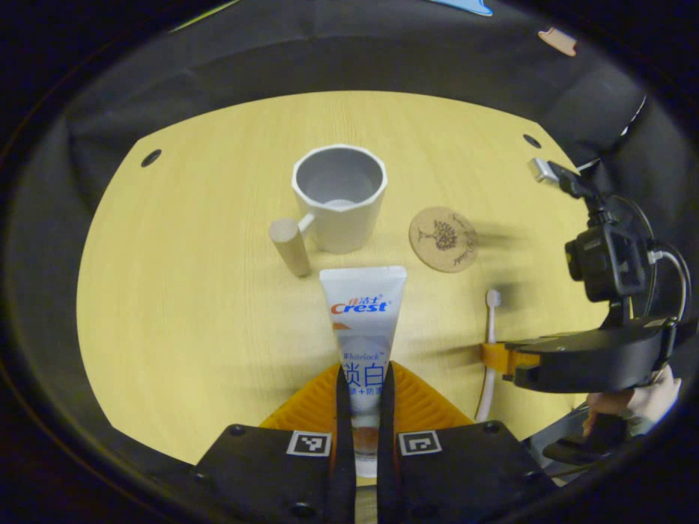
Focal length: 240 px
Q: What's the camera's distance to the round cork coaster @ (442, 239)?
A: 29.7 centimetres
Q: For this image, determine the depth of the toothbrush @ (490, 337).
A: 24.4 centimetres
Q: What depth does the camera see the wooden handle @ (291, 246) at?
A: 18.8 centimetres
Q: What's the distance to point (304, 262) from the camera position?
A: 23.0 centimetres
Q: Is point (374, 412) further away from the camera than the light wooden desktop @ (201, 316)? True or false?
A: false
